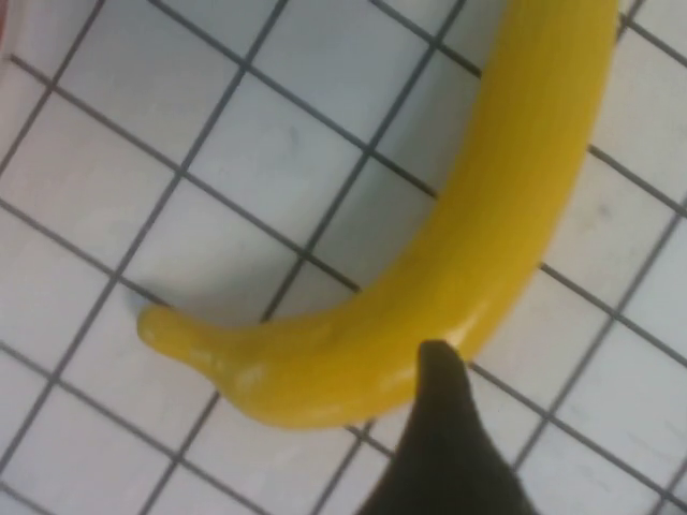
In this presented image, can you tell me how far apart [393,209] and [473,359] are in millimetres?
58

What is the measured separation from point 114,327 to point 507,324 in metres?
0.132

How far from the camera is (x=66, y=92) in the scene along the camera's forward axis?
0.220 m

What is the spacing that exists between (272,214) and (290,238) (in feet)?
0.034

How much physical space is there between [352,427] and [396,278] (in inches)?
2.36

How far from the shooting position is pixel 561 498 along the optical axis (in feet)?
0.728

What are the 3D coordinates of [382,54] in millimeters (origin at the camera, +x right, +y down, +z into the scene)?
(14, -72, 217)

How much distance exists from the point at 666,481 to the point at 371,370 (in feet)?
0.373

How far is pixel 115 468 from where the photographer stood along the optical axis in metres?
0.223

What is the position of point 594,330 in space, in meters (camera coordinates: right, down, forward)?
(0.085, 0.020, 0.219)

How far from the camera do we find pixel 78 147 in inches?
8.67

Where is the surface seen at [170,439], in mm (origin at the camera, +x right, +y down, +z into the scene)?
(-58, 57, 223)

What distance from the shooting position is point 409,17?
21.7cm

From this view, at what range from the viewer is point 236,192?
21.9cm

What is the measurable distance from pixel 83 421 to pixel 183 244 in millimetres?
69

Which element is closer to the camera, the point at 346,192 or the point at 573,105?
the point at 573,105

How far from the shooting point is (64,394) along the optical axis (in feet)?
0.730

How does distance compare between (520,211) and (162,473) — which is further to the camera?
(162,473)

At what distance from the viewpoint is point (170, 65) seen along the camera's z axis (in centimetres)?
21.9

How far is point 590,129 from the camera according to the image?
19.4 centimetres

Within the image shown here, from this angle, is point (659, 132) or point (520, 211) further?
point (659, 132)
